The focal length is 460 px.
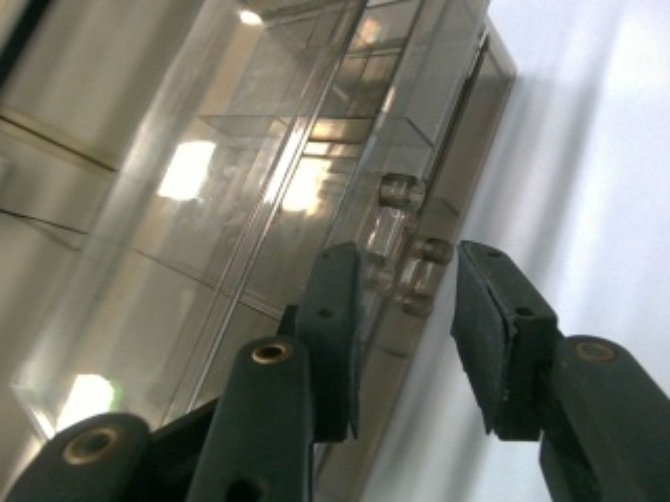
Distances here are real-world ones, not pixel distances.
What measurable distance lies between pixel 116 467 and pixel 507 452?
0.16m

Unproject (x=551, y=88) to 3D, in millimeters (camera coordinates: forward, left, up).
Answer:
(207, -102, 76)

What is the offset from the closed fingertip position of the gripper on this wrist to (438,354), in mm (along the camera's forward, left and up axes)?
(89, -30, -39)

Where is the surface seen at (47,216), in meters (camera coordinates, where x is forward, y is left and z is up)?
(1.280, 0.779, 0.094)

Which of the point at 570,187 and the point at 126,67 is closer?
the point at 570,187

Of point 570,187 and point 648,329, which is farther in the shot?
point 570,187

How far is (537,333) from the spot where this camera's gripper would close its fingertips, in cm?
4.3

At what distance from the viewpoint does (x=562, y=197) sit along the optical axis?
0.616ft

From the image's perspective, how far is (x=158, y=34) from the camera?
53.15 inches

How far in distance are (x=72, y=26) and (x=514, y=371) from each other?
4.831 ft

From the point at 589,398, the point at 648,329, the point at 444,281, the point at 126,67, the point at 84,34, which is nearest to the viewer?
the point at 589,398

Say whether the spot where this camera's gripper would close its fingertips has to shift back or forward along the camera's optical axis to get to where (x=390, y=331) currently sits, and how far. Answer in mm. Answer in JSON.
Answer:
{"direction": "forward", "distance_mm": 83}

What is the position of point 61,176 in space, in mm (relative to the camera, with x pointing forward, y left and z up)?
(1278, 739, 202)

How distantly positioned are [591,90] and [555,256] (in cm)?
7.8

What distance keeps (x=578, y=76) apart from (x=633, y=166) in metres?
0.05

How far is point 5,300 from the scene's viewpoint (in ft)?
4.16

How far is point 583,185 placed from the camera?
184 millimetres

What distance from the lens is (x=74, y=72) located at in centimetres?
124.6

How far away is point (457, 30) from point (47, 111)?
52.74 inches

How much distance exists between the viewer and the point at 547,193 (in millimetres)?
193

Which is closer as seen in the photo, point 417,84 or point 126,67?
point 417,84

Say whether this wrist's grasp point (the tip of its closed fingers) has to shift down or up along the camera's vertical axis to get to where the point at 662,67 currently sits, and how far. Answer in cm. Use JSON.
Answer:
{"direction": "up", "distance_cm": 8.4}

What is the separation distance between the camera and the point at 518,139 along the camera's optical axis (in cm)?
20.9

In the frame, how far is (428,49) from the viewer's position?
0.567 ft

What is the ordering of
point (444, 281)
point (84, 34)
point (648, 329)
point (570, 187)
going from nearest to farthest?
point (648, 329) → point (570, 187) → point (444, 281) → point (84, 34)

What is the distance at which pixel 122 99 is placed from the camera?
52.51 inches

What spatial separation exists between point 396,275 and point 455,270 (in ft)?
0.12
